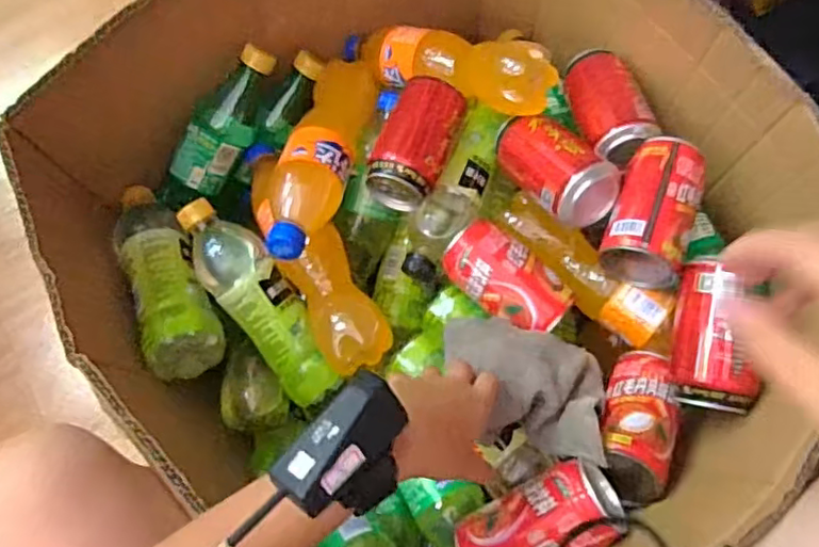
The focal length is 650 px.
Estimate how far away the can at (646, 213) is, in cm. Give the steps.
Edges: (677, 138), (633, 285)
True size ~ 12.8 cm
Size in the image = sqrt((677 - 633)**2 + (285 - 138)**2) = 153 px
Distance from the camera = focal length * true size / size in the image = 650 * 12.8 / 153 = 54.4 cm
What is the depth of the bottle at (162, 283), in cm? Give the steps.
Edges: (141, 185), (193, 378)
True size ~ 17.6 cm
Size in the image = sqrt((193 - 141)**2 + (378 - 185)**2) = 200 px
Distance from the camera = focal length * true size / size in the image = 650 * 17.6 / 200 = 57.2 cm
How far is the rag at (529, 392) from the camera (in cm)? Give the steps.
Edges: (446, 326), (606, 464)
True size ~ 17.0 cm
Size in the image = sqrt((606 - 446)**2 + (464 - 326)**2) = 211 px
Distance from the camera = focal length * true size / size in the image = 650 * 17.0 / 211 = 52.4 cm
